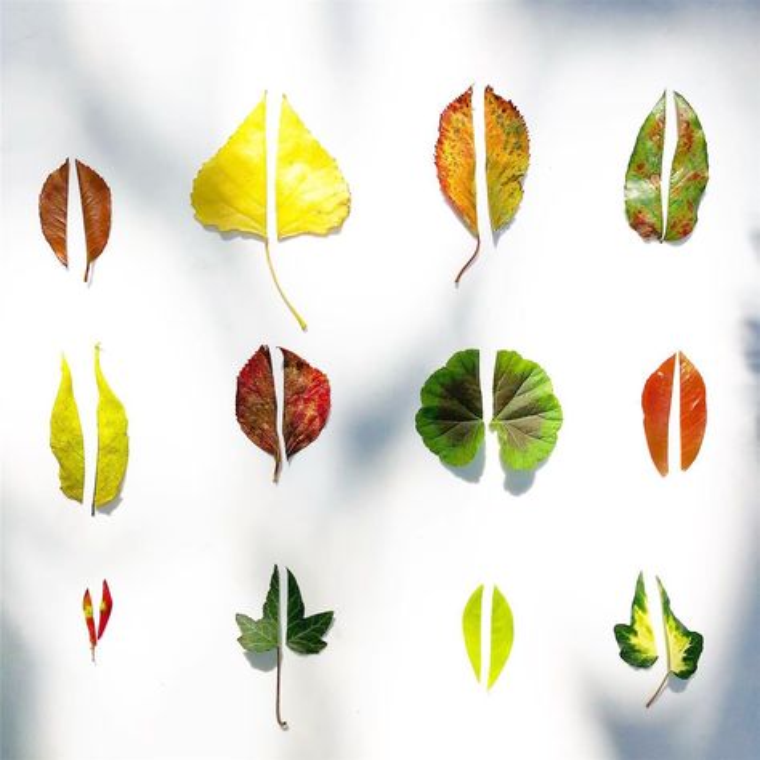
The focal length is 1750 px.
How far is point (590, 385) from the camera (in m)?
0.747
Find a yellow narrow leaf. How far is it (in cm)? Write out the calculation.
Pixel: (109, 440)
Opposite edges: (100, 347), (111, 501)
Size in pixels = √((111 − 100)² + (501 − 347)²) = 154 px
Real size ≈ 6.6 cm
Depth = focal length × real size ÷ size in pixels = 1750 × 6.6 ÷ 154 = 75.0 cm
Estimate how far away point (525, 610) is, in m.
0.749
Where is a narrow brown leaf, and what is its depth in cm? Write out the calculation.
Pixel: (93, 212)
Opposite edges: (85, 164), (85, 281)
Size in pixels = 281 − 164 = 117 px
Real size ≈ 5.0 cm
Depth = focal length × real size ÷ size in pixels = 1750 × 5.0 ÷ 117 = 74.8 cm
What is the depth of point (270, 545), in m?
0.752
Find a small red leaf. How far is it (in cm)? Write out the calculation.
Pixel: (258, 404)
Opposite edges: (252, 356), (274, 481)
Size in pixels = √((274 − 252)² + (481 − 356)²) = 127 px
Real size ≈ 5.4 cm
Depth = focal length × real size ÷ size in pixels = 1750 × 5.4 ÷ 127 = 74.4 cm
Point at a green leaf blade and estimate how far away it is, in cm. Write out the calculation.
Pixel: (646, 175)
Opposite edges: (642, 236), (662, 93)
Size in pixels = √((662 − 642)² + (236 − 93)²) = 144 px
Real size ≈ 6.1 cm
Depth = focal length × real size ÷ size in pixels = 1750 × 6.1 ÷ 144 = 74.1 cm
